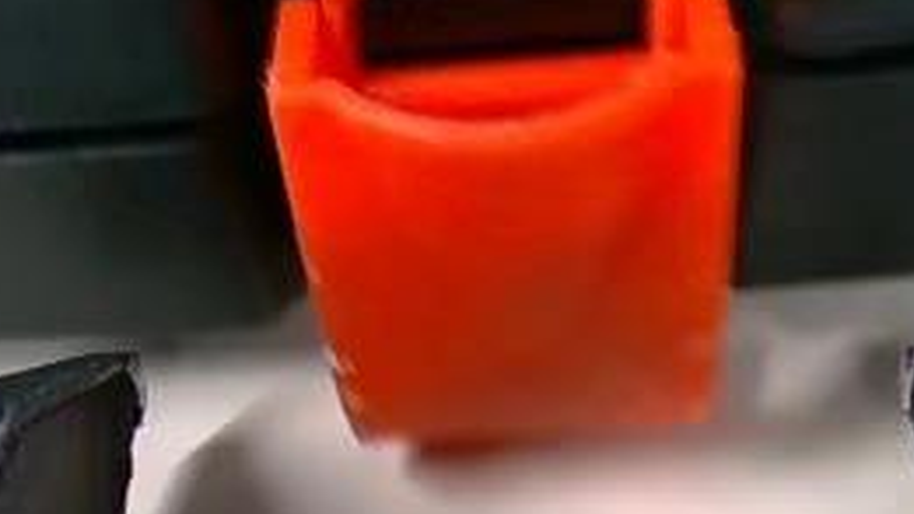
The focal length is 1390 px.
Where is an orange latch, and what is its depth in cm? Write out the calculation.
Location: (513, 194)
Edge pixels: (287, 195), (741, 155)
Size in pixels = sqrt((741 - 287)^2 + (195 - 155)^2) = 456 px
Physical size: about 2.9 cm
Distance = focal length * physical size / size in pixels = 1390 * 2.9 / 456 = 8.8 cm
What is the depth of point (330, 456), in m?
0.116
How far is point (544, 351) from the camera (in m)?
0.098
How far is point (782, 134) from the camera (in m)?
0.095
